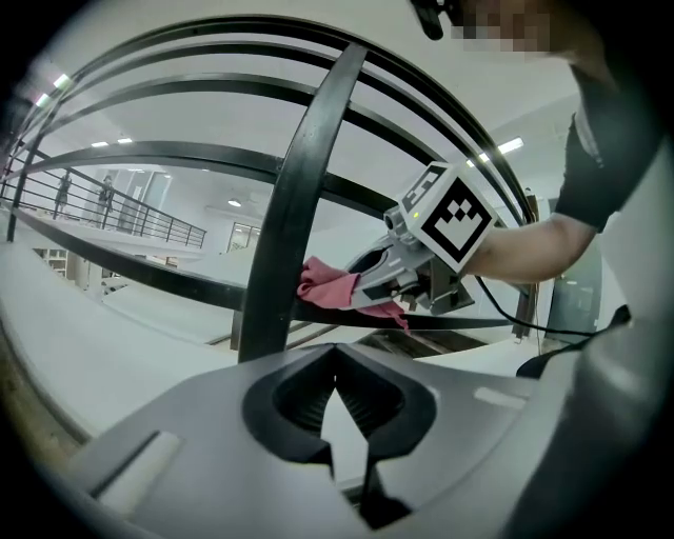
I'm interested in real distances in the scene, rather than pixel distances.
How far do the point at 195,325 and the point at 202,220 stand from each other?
21.291ft

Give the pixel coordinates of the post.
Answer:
[299,200]

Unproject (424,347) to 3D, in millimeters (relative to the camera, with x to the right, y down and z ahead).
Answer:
(768, 683, 1169)

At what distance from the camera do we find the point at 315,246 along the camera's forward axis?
1.506 m

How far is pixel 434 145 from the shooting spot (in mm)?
1592

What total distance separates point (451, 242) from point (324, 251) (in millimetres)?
1434

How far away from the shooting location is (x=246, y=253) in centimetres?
133.6

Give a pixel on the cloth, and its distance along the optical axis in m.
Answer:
(326,286), 0.181 m

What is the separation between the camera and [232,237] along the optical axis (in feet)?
19.902

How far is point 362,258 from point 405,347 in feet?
5.082

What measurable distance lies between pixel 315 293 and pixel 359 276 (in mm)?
55

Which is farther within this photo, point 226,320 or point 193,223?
point 193,223

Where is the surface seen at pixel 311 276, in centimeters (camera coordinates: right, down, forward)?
(-2.8, 1.0, 18.4)

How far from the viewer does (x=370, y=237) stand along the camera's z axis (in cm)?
165.5

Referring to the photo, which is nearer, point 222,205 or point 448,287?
point 448,287

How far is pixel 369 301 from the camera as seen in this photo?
0.174 meters

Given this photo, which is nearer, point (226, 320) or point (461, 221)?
point (461, 221)

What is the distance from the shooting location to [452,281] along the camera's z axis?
6.04 inches

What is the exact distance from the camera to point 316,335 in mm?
1548
